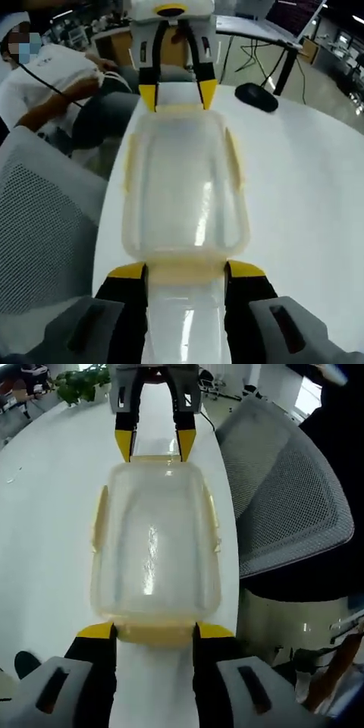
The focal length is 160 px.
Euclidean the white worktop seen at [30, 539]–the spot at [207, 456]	40.0 centimeters
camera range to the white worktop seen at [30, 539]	19.9 centimeters
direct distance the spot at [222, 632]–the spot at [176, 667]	11.4 centimeters
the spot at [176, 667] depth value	15.5 centimeters
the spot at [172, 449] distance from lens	30.6 centimeters
